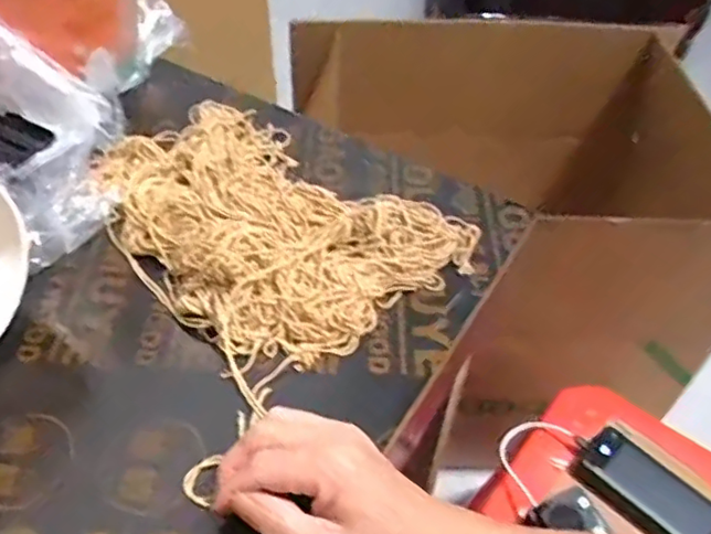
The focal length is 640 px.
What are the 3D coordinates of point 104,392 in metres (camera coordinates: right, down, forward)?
(-0.173, 0.086, 0.443)

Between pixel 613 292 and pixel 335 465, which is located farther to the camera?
pixel 613 292

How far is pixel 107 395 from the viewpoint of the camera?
17.35 inches

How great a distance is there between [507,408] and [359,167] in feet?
2.107

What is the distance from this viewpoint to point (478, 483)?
122.6 cm

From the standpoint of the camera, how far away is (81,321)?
484mm

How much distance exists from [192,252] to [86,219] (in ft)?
0.346

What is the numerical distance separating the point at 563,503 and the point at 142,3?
0.723 m

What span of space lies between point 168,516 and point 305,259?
0.688 ft

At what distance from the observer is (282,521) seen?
342mm

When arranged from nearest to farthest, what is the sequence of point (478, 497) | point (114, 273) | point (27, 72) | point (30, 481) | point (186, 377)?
point (30, 481), point (186, 377), point (114, 273), point (27, 72), point (478, 497)

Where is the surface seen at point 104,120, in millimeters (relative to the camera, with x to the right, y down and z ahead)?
(-239, -139, 613)

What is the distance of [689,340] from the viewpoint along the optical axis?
96.9cm

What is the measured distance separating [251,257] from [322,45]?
0.722 m

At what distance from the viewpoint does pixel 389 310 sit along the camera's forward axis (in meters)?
0.490

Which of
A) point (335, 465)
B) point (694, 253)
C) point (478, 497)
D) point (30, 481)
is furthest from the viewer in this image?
point (478, 497)

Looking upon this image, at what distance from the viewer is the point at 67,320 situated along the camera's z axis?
48.5cm

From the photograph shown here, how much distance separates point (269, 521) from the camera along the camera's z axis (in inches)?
13.55

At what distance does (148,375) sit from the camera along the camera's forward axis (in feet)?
1.478

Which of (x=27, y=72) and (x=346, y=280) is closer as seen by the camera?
(x=346, y=280)

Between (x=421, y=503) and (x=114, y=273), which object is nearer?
(x=421, y=503)

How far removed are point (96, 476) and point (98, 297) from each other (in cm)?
14.9

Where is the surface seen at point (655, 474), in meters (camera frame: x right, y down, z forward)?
(0.349, 0.243, 0.750)
